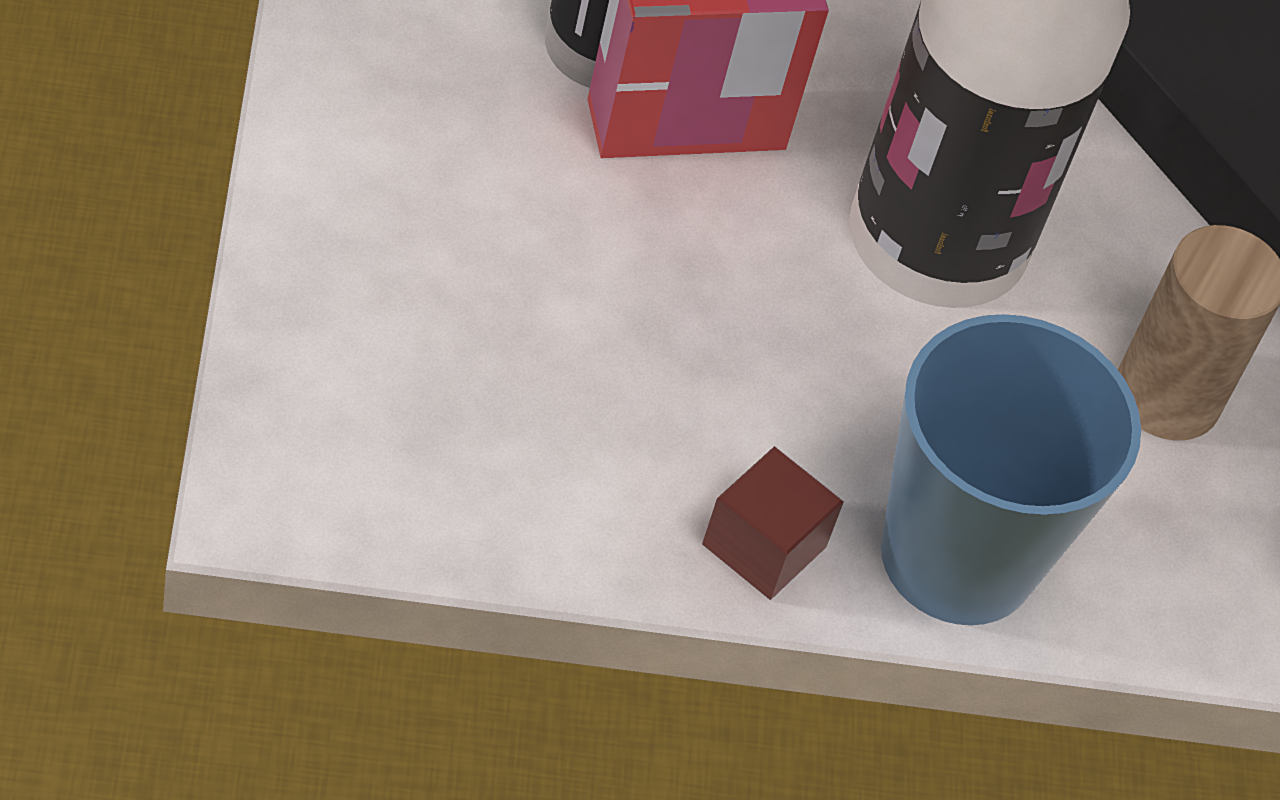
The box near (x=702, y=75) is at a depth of 112.6 centimetres.
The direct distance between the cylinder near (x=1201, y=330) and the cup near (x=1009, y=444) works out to 7.5 centimetres.
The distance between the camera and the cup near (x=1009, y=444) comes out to 107.1 centimetres.
